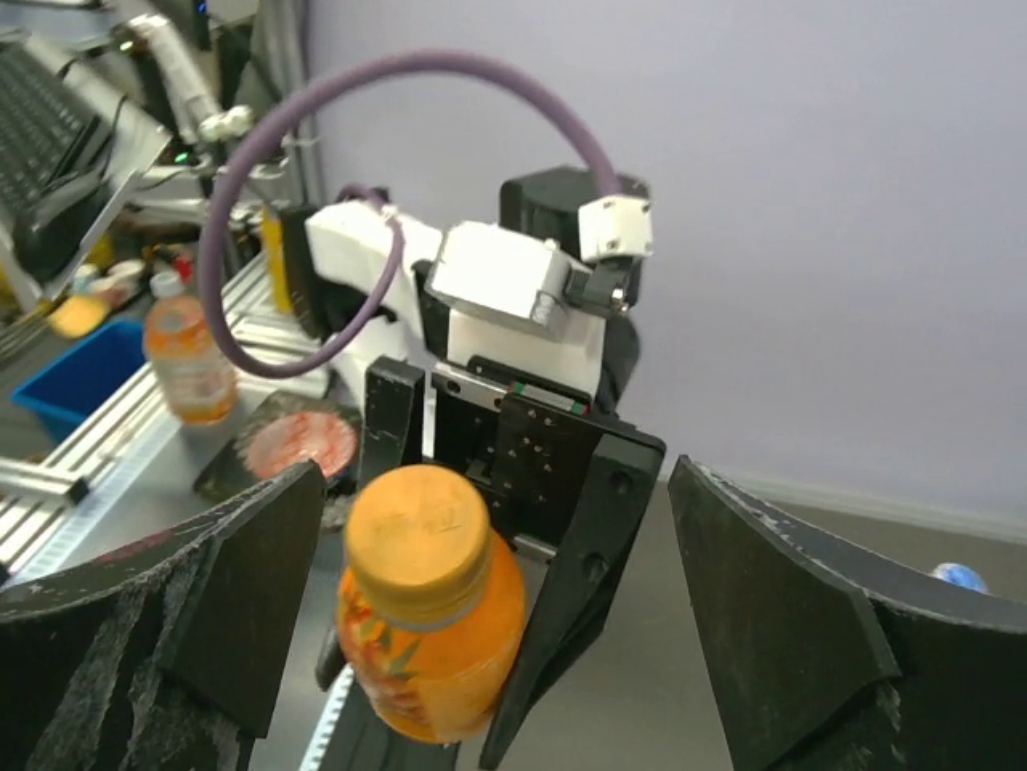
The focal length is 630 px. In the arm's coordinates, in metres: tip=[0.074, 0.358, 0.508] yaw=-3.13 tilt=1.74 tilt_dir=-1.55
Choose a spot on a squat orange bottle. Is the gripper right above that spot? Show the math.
Squat orange bottle: pixel (429, 619)
Going straight down, the gripper lands at: (488, 574)
Gap right in the picture ~ -0.015 m
Gap up in the picture ~ -0.008 m
Picture right, in the arm's axes = (cos(yaw), sin(yaw)) = (cos(-3.13), sin(-3.13)) = (-1.000, -0.012)
Picture up, in the arm's axes = (-sin(yaw), cos(yaw)) = (0.012, -1.000)
Move = gap right * picture right + gap up * picture up = -0.015 * (-1.000, -0.012) + (-0.008) * (0.012, -1.000) = (0.015, 0.008) m
Goal = tip + move = (0.074, 0.358) + (0.015, 0.008) = (0.089, 0.366) m
Length of the move = sqrt(0.015**2 + 0.008**2) = 0.017 m
Lined up (within 0.02 m)? 0.017 < 0.02, so yes
